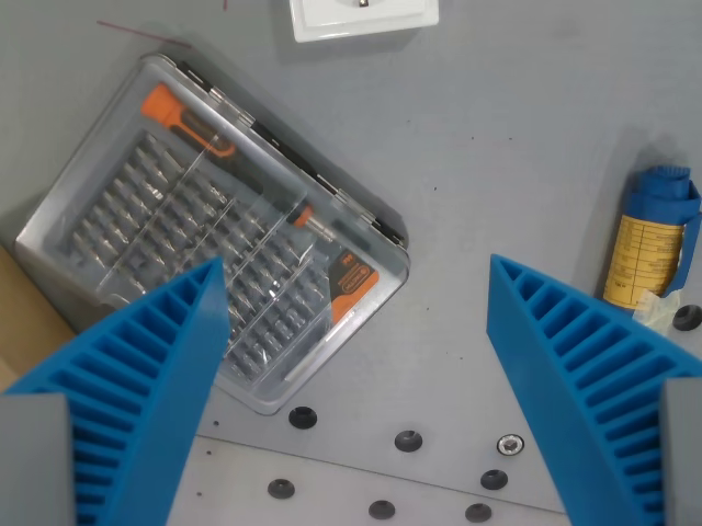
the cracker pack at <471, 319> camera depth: not in this picture
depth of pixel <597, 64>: 12.9 inches
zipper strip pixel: not in view
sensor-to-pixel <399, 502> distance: 17.7 inches
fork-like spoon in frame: no
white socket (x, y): <362, 18>
